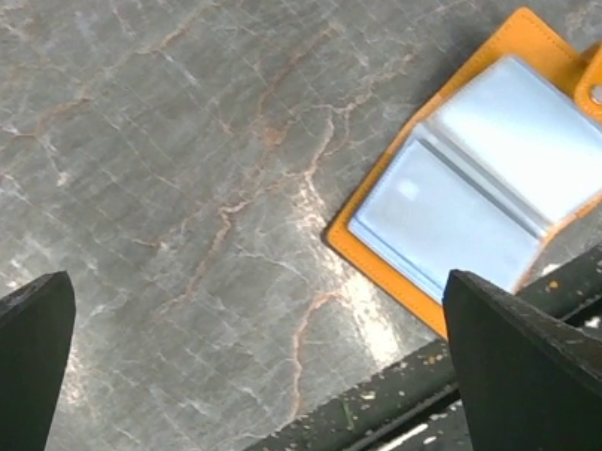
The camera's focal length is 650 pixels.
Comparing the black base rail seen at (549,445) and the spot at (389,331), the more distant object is the spot at (389,331).
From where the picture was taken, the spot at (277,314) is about 329 millimetres away.
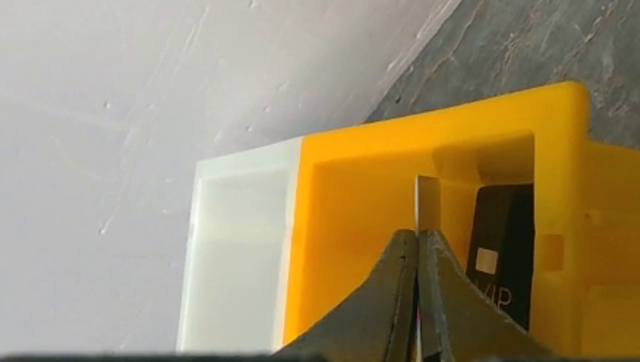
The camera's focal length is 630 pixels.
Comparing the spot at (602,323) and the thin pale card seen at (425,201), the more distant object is the thin pale card seen at (425,201).
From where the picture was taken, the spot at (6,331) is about 484 millimetres away.
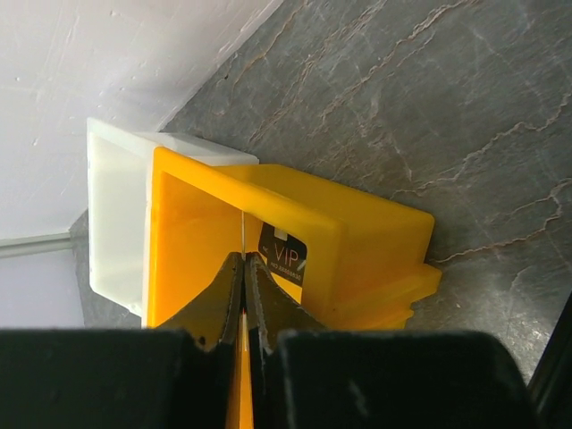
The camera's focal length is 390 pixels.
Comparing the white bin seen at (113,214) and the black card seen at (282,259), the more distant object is the white bin.
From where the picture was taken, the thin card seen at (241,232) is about 225 millimetres away.
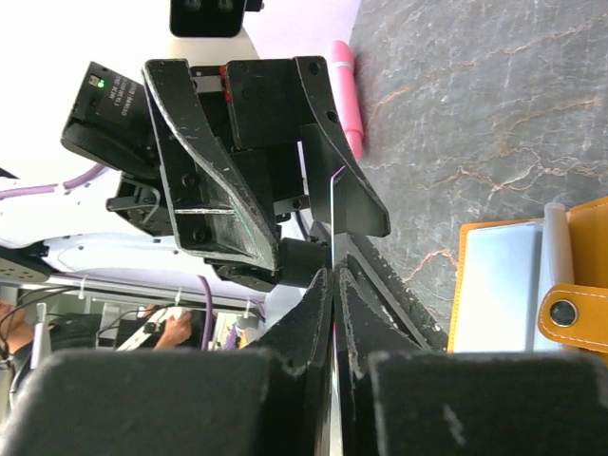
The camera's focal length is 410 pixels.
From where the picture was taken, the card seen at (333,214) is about 232 millimetres away.
